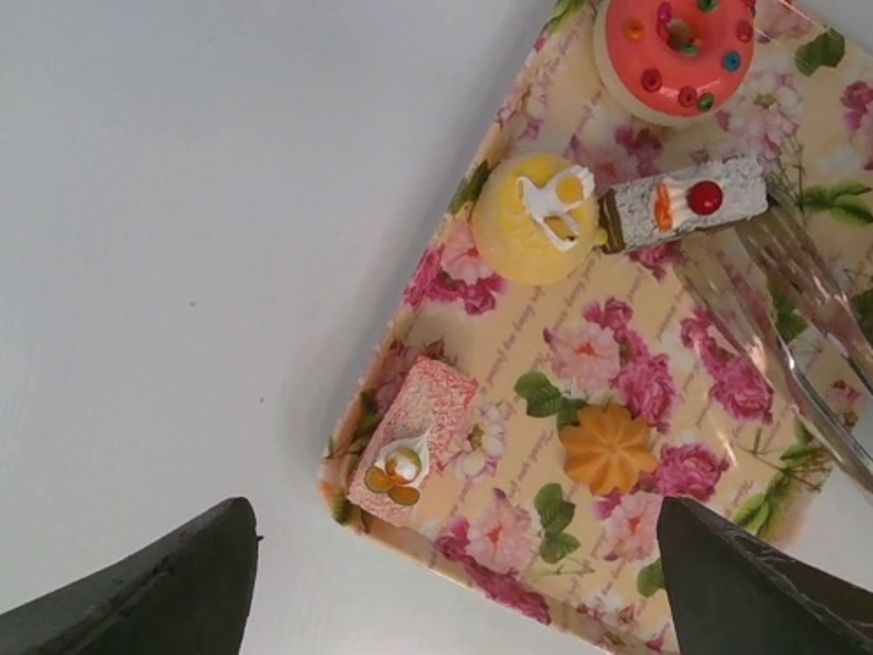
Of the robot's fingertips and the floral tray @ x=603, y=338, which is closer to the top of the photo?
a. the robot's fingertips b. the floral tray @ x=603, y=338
b
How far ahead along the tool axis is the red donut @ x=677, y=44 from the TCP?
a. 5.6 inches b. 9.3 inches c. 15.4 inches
b
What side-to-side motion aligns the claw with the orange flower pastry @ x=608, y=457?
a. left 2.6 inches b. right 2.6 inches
b
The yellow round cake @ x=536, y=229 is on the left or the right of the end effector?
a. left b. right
b
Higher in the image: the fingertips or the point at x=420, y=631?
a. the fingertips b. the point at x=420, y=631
a
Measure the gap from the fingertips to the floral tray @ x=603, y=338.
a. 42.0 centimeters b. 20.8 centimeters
b
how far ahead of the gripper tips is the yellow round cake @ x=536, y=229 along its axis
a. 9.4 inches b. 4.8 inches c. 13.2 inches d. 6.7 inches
d
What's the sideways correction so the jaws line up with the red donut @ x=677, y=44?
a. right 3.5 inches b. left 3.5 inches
a
